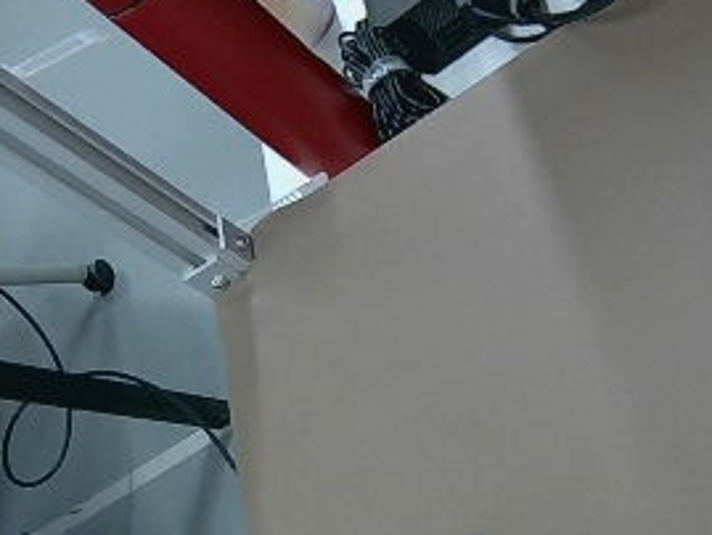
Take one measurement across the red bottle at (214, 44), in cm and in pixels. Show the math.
Physical size ≈ 6.2 cm
Edge pixels: (184, 78), (255, 0)
Size in pixels = √((255 − 184)² + (78 − 0)²) = 105 px
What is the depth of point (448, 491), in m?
0.583
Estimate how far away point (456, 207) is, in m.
0.652
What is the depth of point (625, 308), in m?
0.566
